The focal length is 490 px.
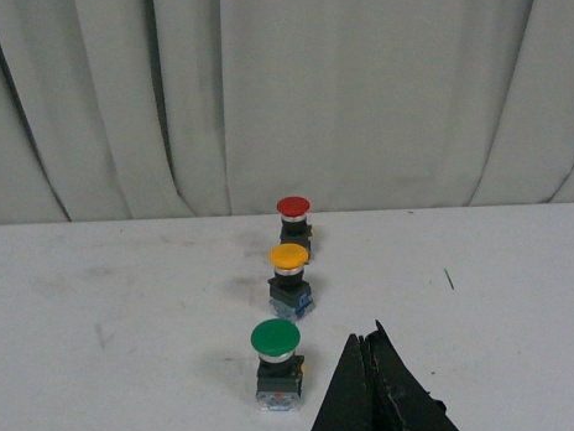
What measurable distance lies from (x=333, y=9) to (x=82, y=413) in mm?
459

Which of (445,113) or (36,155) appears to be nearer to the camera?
(445,113)

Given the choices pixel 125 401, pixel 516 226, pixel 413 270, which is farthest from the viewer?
pixel 516 226

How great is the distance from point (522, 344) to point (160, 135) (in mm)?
463

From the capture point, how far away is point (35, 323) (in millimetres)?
521

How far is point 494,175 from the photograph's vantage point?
25.63 inches

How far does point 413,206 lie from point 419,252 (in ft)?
0.33

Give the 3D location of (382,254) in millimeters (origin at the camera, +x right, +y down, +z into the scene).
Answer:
(117, 48, 595)

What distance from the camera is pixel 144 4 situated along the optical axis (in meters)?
0.54

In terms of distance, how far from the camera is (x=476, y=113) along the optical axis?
1.979 ft

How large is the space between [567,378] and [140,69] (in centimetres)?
53.2

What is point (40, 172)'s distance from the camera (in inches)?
25.68

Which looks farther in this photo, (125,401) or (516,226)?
(516,226)

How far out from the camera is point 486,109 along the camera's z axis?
60.2cm

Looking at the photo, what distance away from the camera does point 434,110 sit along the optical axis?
59.1 cm

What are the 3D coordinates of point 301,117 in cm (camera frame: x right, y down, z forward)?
(1.8, -11.7, 59.2)

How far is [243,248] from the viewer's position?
62.3 cm

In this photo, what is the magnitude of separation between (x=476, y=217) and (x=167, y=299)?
41.6 centimetres

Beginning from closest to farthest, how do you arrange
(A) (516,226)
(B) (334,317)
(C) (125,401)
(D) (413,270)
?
(C) (125,401)
(B) (334,317)
(D) (413,270)
(A) (516,226)

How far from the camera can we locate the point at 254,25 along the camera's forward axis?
1.740 ft

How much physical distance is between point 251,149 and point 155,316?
23.1 cm

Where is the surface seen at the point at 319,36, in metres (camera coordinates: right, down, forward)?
(0.036, -0.194, 0.540)

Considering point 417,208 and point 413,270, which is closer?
point 413,270
